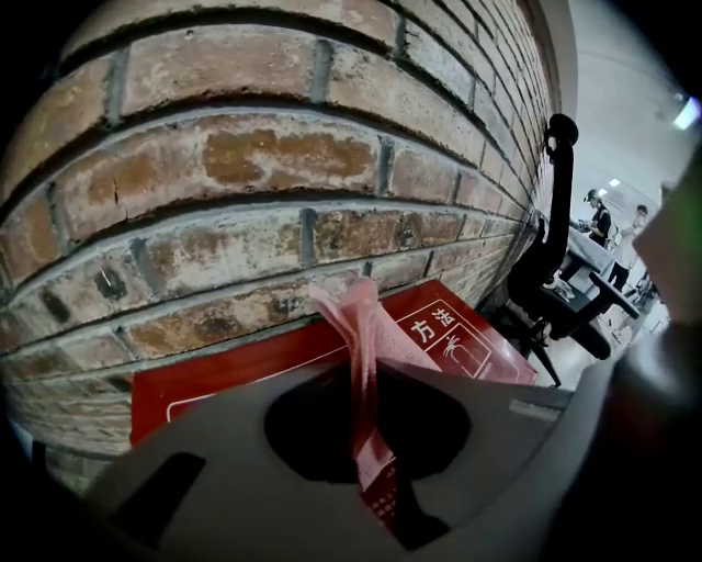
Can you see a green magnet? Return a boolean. False
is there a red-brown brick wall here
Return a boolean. True
